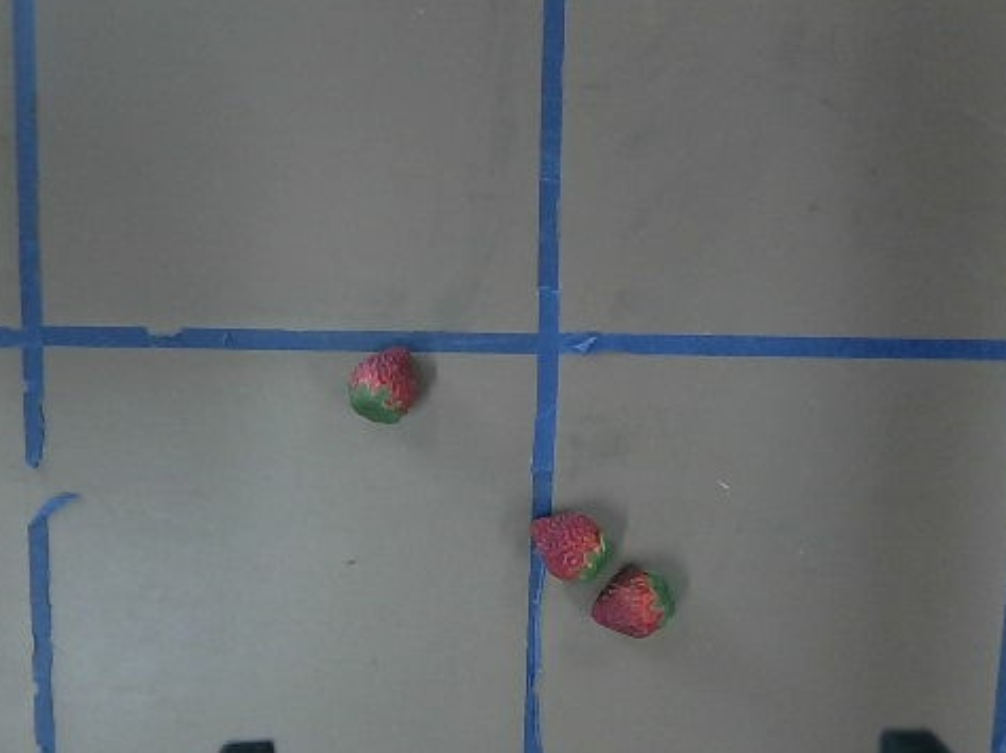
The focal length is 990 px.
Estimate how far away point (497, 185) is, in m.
0.461
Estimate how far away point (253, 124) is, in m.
0.456
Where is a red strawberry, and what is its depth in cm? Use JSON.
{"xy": [571, 544], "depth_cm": 45.5}
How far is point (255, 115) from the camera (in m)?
0.455
